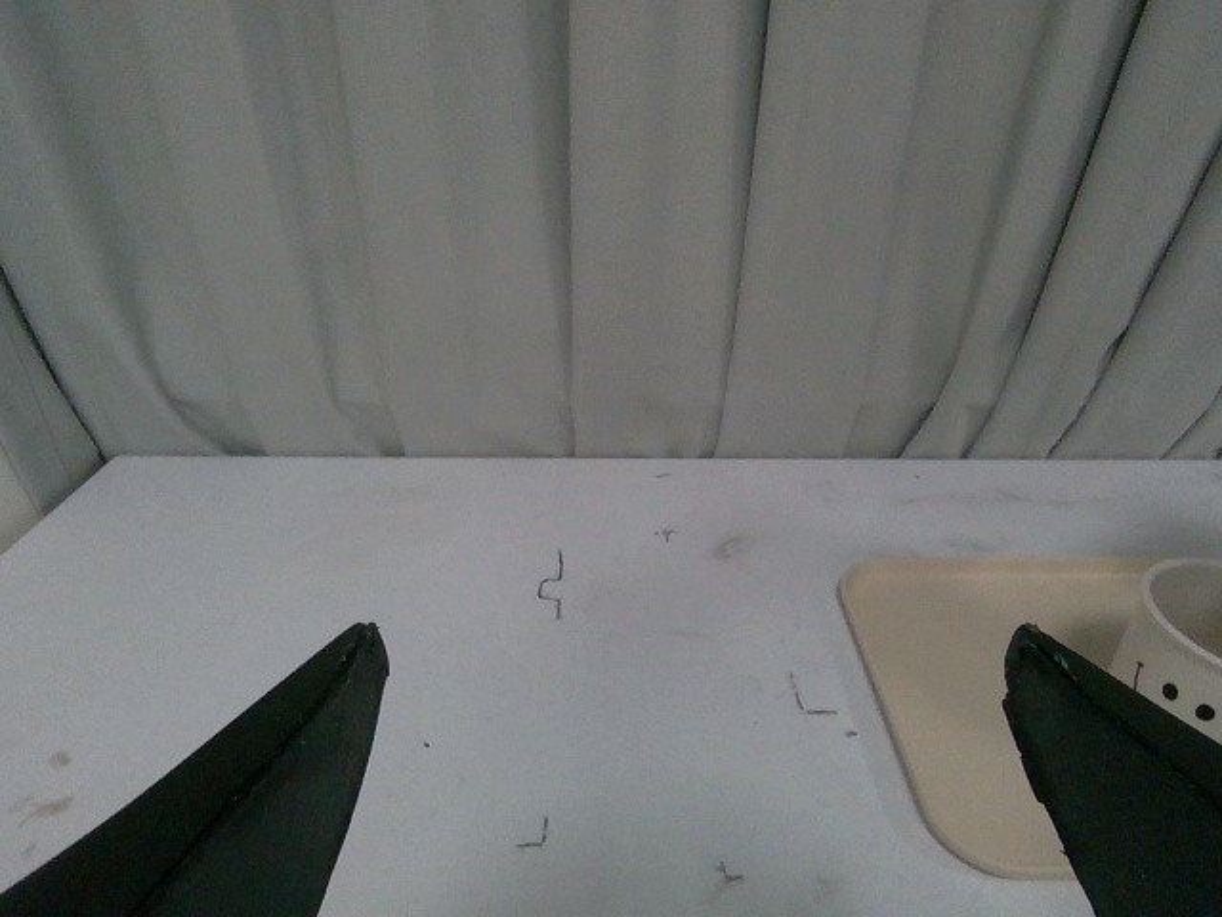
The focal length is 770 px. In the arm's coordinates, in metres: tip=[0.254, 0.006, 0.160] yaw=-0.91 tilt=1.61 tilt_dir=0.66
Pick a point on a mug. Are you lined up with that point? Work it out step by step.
Mug: at (1184, 640)
Spot straight below the gripper: below the image
Error right in the image ≈ 0.259 m
Error up in the image ≈ 0.190 m
Image right, in the arm's axes = (cos(yaw), sin(yaw)) = (cos(-0.91), sin(-0.91)) = (0.614, -0.790)
Image up, in the arm's axes = (-sin(yaw), cos(yaw)) = (0.790, 0.614)
Move = error right × image right + error up × image up = 0.259 × (0.614, -0.790) + 0.190 × (0.790, 0.614) = (0.309, -0.088) m
New position = tip + move = (0.254, 0.006) + (0.309, -0.088) = (0.563, -0.082) m
Length of the move = √(0.309² + (-0.088)²) = 0.321 m
Lined up (within 0.02 m)? 0.321 ≥ 0.02, so no
